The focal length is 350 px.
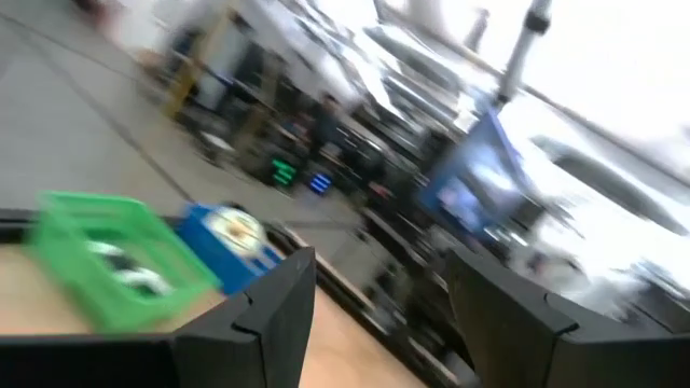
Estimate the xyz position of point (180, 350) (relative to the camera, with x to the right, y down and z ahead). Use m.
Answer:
(-0.018, 0.016, 0.036)

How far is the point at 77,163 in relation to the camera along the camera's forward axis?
2.145 metres

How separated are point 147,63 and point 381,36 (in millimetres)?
3277

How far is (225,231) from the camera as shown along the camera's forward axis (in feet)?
1.672

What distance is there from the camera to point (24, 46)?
3.210 m

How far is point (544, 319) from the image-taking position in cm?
6.3

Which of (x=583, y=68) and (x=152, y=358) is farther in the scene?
(x=583, y=68)

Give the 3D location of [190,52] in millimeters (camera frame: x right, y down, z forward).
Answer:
(-2105, -1943, 4631)

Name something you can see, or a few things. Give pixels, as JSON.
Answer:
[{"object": "green basket", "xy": [113, 268]}]

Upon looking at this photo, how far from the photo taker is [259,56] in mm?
4371

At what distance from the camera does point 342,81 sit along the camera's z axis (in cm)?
479.0

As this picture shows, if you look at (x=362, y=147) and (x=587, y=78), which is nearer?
(x=587, y=78)

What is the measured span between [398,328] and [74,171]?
2.212 metres

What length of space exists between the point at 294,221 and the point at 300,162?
0.998 m

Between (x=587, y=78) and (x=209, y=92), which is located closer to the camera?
(x=587, y=78)

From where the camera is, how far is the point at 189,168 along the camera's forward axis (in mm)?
3390

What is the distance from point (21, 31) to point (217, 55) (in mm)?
1887

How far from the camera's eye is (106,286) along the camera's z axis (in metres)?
0.294
